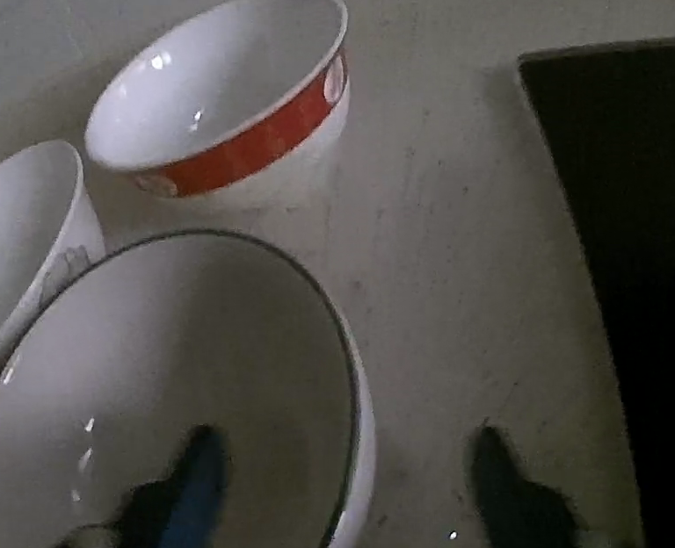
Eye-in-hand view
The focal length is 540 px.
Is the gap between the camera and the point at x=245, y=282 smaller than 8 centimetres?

nope

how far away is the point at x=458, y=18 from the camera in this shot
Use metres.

0.26 metres

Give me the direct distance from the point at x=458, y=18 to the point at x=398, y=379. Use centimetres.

20 centimetres

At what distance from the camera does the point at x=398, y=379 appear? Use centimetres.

16 centimetres

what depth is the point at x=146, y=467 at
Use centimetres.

14 centimetres

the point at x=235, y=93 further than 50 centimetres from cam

nope

